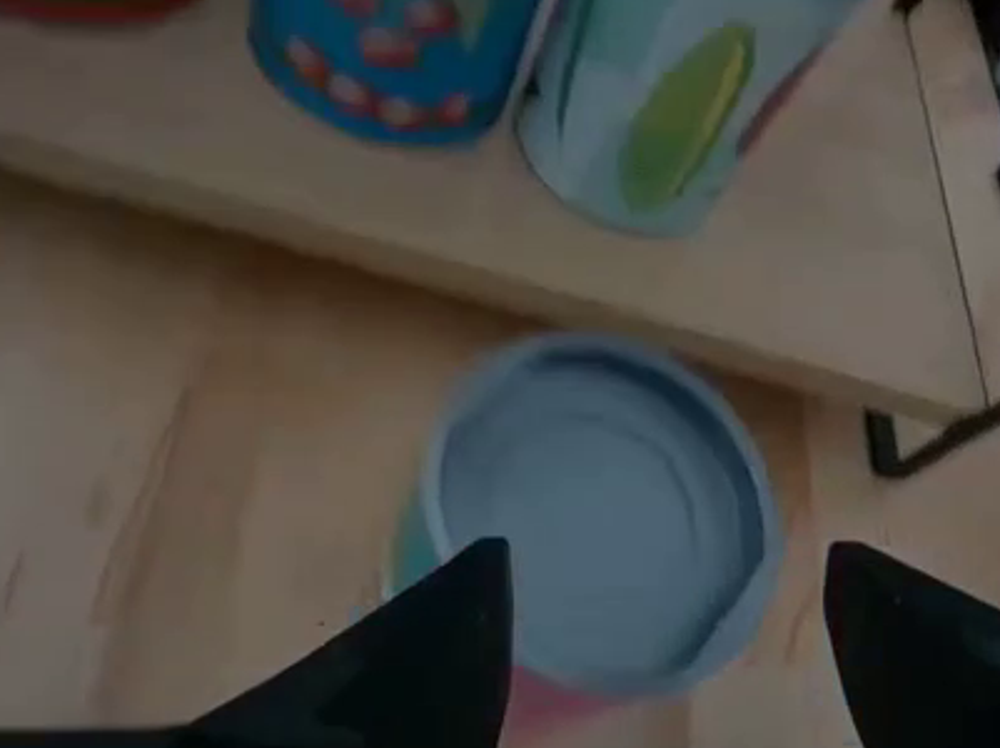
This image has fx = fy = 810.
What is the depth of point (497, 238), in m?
0.201
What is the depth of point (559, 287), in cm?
20.2
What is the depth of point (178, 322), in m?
0.205
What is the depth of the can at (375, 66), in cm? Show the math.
Real size ≈ 6.0 cm
Opposite edges: (260, 66), (517, 66)
Apparent size = 517 - 260 = 257 px
Depth = focal length * real size / apparent size = 810 * 6.0 / 257 = 18.9 cm
